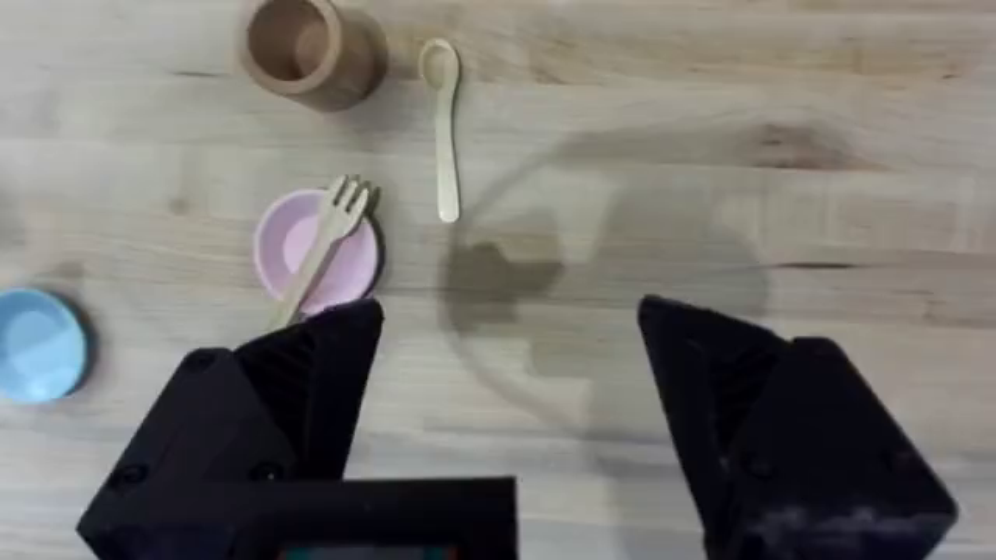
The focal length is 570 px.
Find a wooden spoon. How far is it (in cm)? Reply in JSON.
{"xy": [447, 123], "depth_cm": 35.0}
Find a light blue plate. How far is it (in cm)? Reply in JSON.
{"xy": [33, 343], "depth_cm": 38.6}
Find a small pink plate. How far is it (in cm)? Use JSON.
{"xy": [293, 246], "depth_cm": 36.5}
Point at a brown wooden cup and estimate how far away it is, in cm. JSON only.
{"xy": [305, 45], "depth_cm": 34.4}
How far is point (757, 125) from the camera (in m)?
0.342
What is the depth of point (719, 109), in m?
0.342
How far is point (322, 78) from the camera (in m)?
0.301
